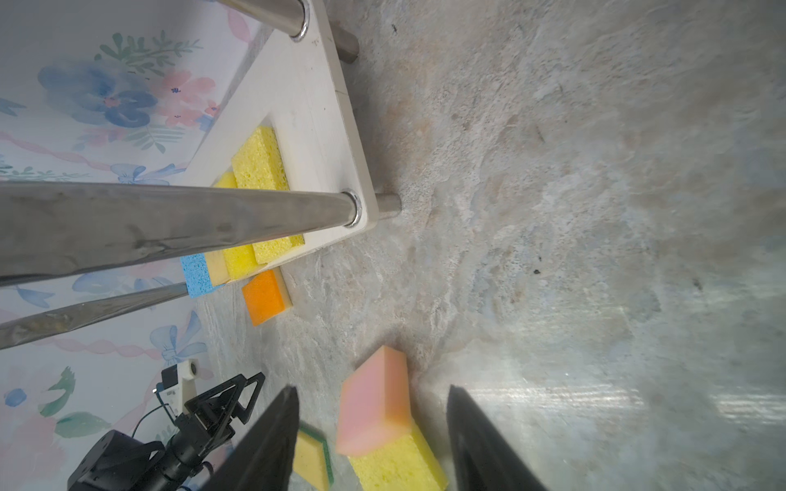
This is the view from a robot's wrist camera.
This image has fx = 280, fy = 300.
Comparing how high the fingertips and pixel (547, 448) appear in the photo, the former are higher.
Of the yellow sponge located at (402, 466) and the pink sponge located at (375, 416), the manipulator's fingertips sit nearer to the pink sponge.
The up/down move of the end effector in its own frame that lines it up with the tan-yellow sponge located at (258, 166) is 2.8 centimetres up.
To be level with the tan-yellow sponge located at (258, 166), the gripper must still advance 22.9 centimetres.
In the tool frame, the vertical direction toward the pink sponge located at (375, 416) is down.
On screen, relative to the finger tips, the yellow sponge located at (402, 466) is lower.
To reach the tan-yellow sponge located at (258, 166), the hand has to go left.
